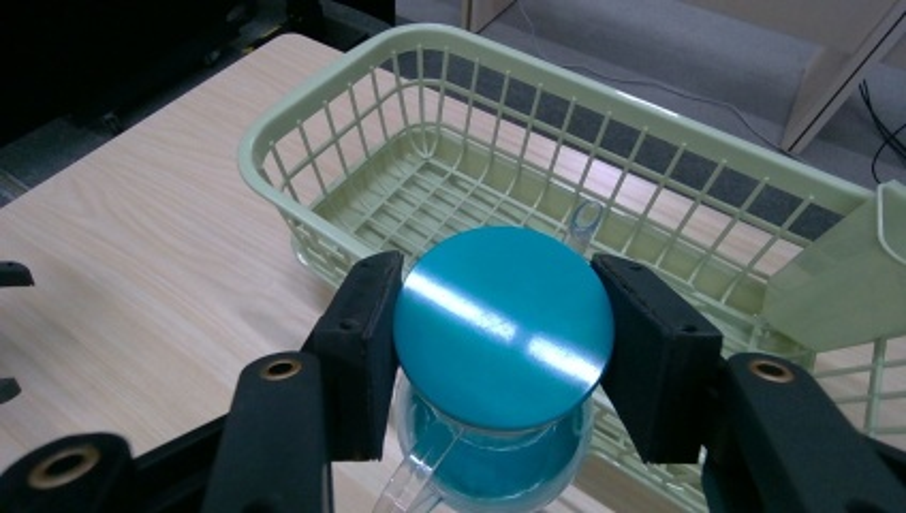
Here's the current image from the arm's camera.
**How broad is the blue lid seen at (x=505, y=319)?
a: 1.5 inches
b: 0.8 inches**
a

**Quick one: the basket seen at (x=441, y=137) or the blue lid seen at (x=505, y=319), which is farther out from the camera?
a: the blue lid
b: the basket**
b

